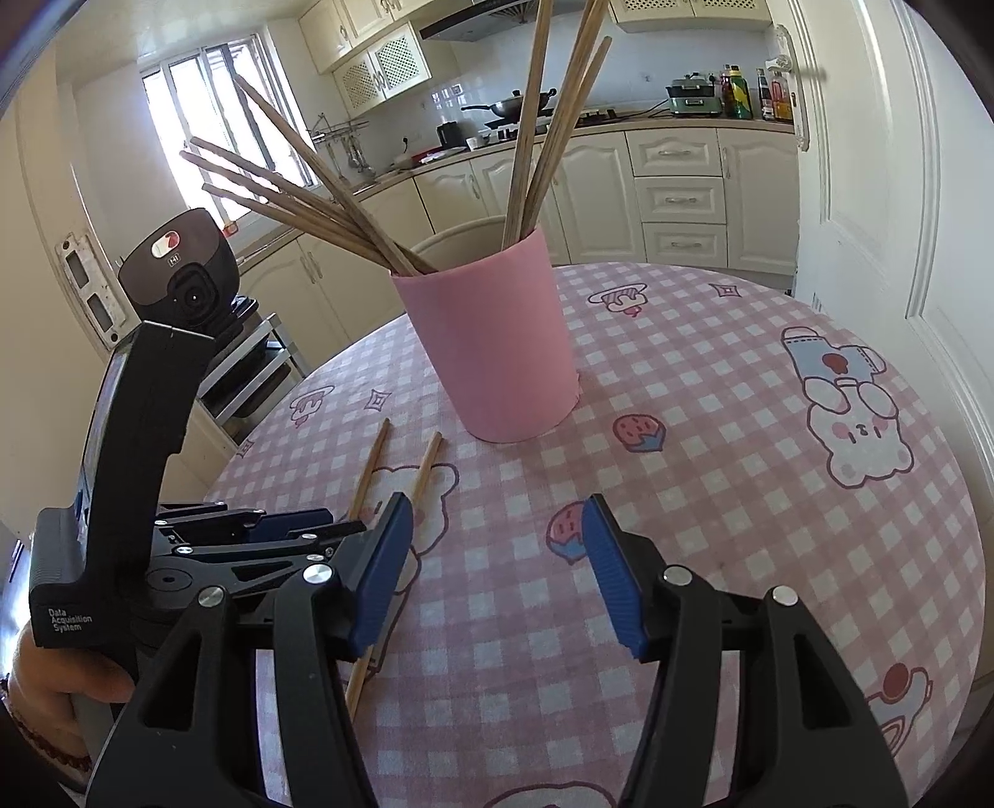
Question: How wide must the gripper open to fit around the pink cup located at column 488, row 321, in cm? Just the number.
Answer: 7.2

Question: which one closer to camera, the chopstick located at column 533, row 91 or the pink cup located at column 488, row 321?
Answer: chopstick

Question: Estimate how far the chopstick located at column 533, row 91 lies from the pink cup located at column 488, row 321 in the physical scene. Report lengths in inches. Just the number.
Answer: 4.1

